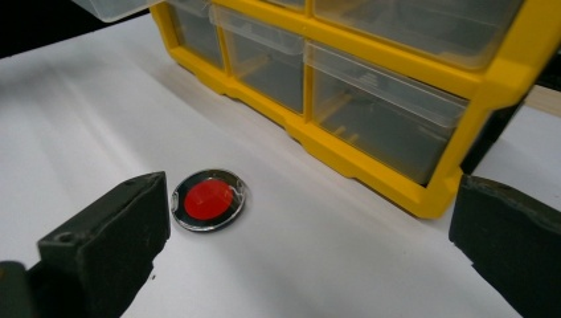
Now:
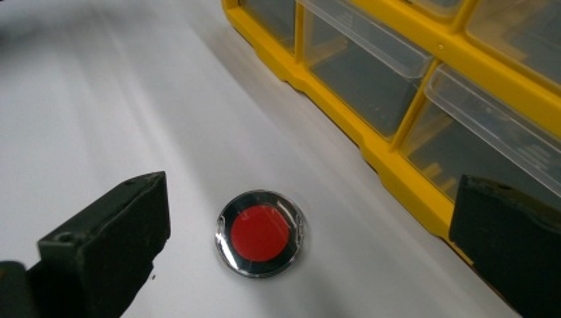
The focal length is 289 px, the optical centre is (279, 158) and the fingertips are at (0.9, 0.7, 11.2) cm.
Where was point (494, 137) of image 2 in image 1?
[364, 84]
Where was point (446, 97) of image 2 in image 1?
[321, 62]
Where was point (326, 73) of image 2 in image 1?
[252, 80]
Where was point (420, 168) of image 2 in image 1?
[331, 131]
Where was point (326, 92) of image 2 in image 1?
[253, 93]
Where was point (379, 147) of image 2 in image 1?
[296, 121]
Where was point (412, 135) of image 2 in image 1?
[316, 104]
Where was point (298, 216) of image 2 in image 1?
[239, 183]
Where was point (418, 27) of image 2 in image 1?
[288, 19]
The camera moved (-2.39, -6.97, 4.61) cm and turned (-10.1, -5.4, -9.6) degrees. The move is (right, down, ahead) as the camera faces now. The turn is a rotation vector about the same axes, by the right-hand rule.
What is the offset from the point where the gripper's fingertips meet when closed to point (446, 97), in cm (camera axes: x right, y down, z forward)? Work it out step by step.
Match in image 1: (321, 62)
Lens distortion: small
Without the rotation = (321, 62) rotated by (10.1, 5.4, 9.6) degrees = (375, 10)
Disparity in y = 10 - 97 = -87 px
Pixels from centre = 10 - 158 = -148 px
Depth = (focal length * move down - pixels from centre * move ahead) / disparity = (289 * (-6.97) - (-148) * 4.61) / (-87) = (-2014.33 - (-682.28)) / (-87) = -1332.05 / (-87) = 15.3 cm
Right of the camera = (x - centre x) * depth / focal length = (446 - 279) * 15.3 / 289 = 8.8 cm
Down from the camera = (y - centre y) * depth / focal length = (97 - 158) * 15.3 / 289 = -3.2 cm
From the fingertips = (right, down, depth) - fingertips = (8.8, -3.2, 15.3) - (0.9, 0.7, 11.2) = (7.9, -3.9, 4.1) cm
Would the fingertips close on that exact spot? no
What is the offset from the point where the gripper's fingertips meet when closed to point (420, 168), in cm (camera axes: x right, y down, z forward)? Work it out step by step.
Match in image 1: (331, 131)
Lens distortion: small
Without the rotation = (331, 131) rotated by (10.1, 5.4, 9.6) degrees = (370, 89)
Disparity in y = 89 - 168 = -79 px
Pixels from centre = 89 - 158 = -69 px
Depth = (focal length * move down - pixels from centre * move ahead) / disparity = (289 * (-6.97) - (-69) * 4.61) / (-79) = (-2014.33 - (-318.09)) / (-79) = -1696.24 / (-79) = 21.5 cm
Right of the camera = (x - centre x) * depth / focal length = (420 - 279) * 21.5 / 289 = 10.5 cm
Down from the camera = (y - centre y) * depth / focal length = (168 - 158) * 21.5 / 289 = 0.7 cm
From the fingertips = (right, down, depth) - fingertips = (10.5, 0.7, 21.5) - (0.9, 0.7, 11.2) = (9.6, 0.0, 10.3) cm
Would the fingertips close on that exact spot? no
